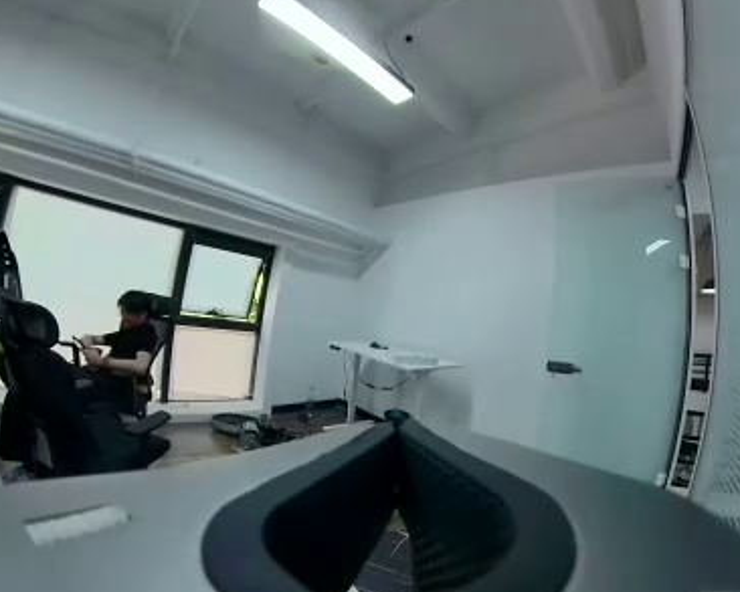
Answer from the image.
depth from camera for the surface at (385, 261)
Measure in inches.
137.5 in

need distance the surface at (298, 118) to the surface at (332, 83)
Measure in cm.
61.0 cm

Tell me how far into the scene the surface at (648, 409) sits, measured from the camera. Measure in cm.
142.4 cm

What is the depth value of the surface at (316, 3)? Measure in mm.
1559 mm

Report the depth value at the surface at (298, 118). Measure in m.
2.958 m

